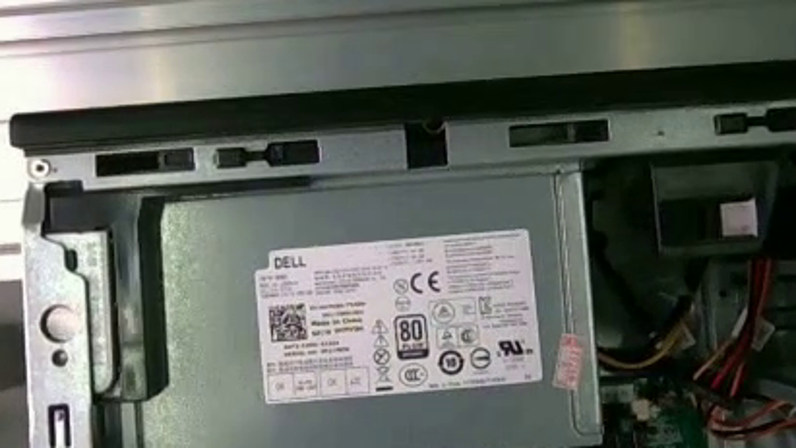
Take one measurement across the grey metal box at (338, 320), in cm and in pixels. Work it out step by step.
Real size ≈ 11.8 cm
Endpoints: (167, 332), (589, 303)
Size in pixels = √((589 - 167)² + (332 - 303)²) = 423 px
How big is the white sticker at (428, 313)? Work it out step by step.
Real size ≈ 7.7 cm
Endpoints: (261, 328), (535, 305)
Size in pixels = √((535 - 261)² + (328 - 305)²) = 275 px
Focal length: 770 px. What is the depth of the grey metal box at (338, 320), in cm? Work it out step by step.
Distance = focal length · real size / size in pixels = 770 · 11.8 / 423 = 21.5 cm
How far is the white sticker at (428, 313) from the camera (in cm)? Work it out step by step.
Distance = focal length · real size / size in pixels = 770 · 7.7 / 275 = 21.6 cm
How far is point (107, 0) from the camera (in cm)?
38.2
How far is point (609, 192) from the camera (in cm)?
36.4
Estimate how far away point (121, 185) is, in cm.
20.8
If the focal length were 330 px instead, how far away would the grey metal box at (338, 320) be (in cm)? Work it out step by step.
Distance = focal length · real size / size in pixels = 330 · 11.8 / 423 = 9.2 cm
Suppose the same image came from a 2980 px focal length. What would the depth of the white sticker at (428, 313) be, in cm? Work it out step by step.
Distance = focal length · real size / size in pixels = 2980 · 7.7 / 275 = 83.4 cm
